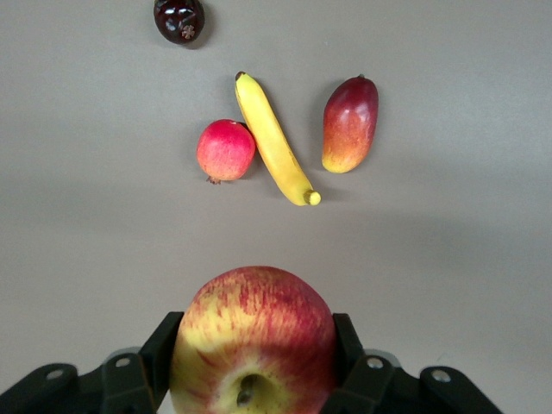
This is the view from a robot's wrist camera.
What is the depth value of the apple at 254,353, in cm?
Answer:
12.5cm
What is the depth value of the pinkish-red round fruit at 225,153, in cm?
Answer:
41.3cm
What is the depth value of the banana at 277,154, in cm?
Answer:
43.9cm
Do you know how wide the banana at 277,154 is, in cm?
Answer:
4.0cm
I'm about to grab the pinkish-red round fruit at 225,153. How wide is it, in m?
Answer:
0.077m
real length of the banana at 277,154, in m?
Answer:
0.183m
